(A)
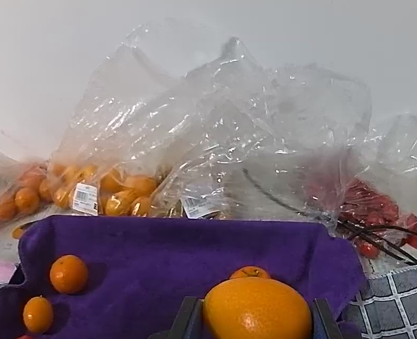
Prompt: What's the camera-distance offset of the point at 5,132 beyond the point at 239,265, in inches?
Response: 7.1 inches farther.

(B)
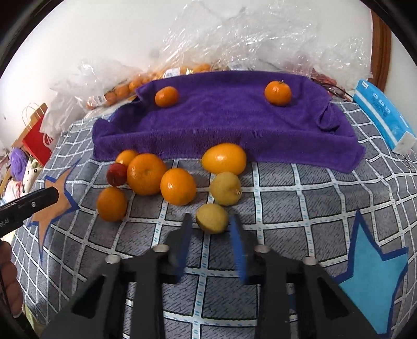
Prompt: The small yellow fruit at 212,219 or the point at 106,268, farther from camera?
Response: The small yellow fruit at 212,219 lies farther out.

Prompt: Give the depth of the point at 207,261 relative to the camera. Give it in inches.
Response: 4.3 inches or so.

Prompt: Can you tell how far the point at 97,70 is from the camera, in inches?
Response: The point at 97,70 sits about 9.2 inches away.

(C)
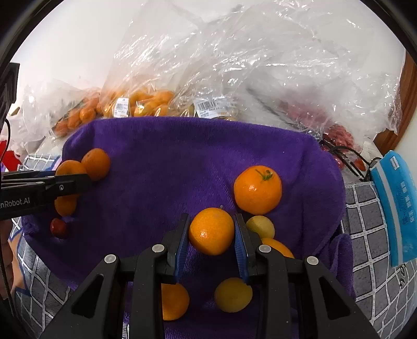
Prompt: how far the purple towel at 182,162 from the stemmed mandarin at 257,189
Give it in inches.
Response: Around 3.7 inches, point to point.

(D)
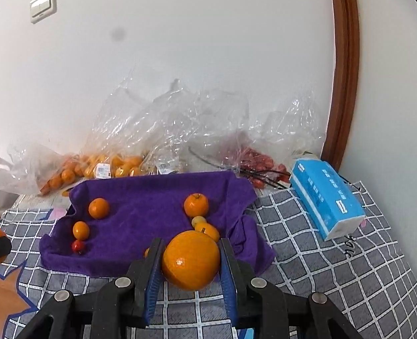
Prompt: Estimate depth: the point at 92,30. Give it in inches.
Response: Roughly 14.0 inches.

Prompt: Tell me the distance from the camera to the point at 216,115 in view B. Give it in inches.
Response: Around 8.7 inches.

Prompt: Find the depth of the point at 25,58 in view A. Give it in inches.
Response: I'd estimate 17.1 inches.

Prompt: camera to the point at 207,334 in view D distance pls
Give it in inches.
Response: I'd say 7.4 inches.

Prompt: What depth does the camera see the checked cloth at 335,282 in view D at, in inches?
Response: The depth is 8.9 inches.

